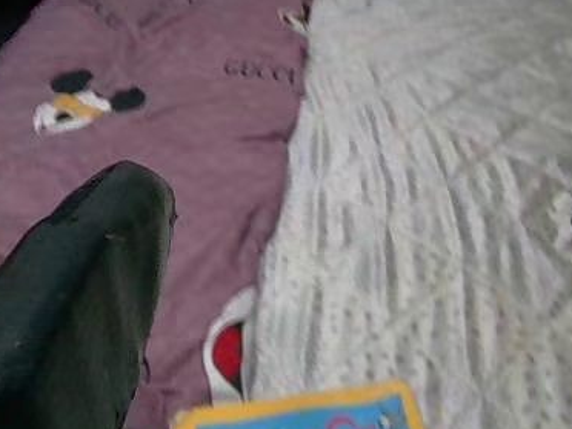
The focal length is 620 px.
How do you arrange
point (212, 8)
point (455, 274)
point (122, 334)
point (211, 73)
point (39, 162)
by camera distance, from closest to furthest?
1. point (122, 334)
2. point (455, 274)
3. point (39, 162)
4. point (211, 73)
5. point (212, 8)

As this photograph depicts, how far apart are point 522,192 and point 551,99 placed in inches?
8.41

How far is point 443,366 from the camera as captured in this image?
534 mm

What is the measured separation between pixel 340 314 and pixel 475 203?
213 mm

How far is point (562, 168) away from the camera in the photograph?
0.714 meters

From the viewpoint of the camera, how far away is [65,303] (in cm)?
6.6

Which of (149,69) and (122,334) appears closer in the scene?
(122,334)

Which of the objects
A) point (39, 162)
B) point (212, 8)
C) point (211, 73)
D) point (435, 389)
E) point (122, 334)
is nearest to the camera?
point (122, 334)

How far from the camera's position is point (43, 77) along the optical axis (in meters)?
0.858

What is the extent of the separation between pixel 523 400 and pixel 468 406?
46mm

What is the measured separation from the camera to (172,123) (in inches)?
30.31

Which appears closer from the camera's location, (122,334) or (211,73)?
(122,334)

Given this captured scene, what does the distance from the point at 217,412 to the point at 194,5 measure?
0.695 meters

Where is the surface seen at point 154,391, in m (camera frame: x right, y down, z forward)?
(-0.100, 0.135, 0.498)

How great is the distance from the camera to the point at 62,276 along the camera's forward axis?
2.68 inches

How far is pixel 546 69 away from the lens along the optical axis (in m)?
0.875

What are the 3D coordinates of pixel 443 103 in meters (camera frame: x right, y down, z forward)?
(0.212, -0.148, 0.817)

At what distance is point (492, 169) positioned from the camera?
28.16 inches

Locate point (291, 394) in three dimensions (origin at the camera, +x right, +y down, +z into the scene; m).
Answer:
(0.005, 0.145, 0.519)

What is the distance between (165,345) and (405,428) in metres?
0.203

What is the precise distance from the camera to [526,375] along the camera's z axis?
0.524 metres

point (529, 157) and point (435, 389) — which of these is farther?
point (529, 157)

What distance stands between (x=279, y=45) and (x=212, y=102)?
0.153 m
